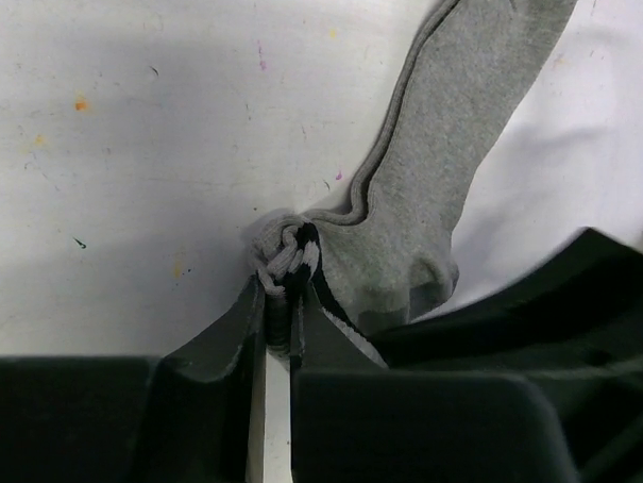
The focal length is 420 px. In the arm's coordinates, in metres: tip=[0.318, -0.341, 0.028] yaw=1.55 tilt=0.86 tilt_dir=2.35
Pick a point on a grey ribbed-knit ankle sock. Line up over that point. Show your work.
Grey ribbed-knit ankle sock: pixel (377, 262)
Where the gripper would land: (259, 273)
Gap right in the picture ≈ 0.051 m
Gap up in the picture ≈ -0.002 m
Picture right, in the arm's axes = (cos(yaw), sin(yaw)) = (cos(1.55), sin(1.55)) = (0.021, 1.000)
Picture up, in the arm's axes = (-sin(yaw), cos(yaw)) = (-1.000, 0.021)
Move = gap right × picture right + gap up × picture up = 0.051 × (0.021, 1.000) + (-0.002) × (-1.000, 0.021) = (0.003, 0.051) m
Target = tip + move = (0.318, -0.341) + (0.003, 0.051) = (0.321, -0.290) m
Distance to move = √(0.003² + 0.051²) = 0.051 m
Lined up before moving (within 0.02 m)? 0.051 ≥ 0.02, so no
